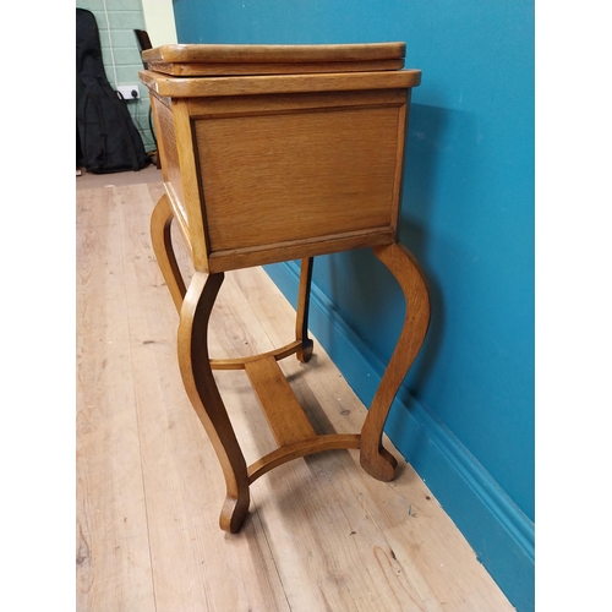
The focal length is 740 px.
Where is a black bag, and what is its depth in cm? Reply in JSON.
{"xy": [102, 109], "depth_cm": 400.5}
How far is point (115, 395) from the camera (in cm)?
176.6
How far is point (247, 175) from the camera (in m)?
1.073
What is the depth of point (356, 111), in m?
1.102
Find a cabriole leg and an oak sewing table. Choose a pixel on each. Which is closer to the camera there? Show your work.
Cabriole leg: at (211, 394), depth ≈ 123.5 cm
Oak sewing table: at (279, 205), depth ≈ 110.8 cm
Comparison: 110.8 < 123.5
Answer: oak sewing table
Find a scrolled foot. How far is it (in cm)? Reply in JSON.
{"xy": [234, 513], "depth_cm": 134.6}
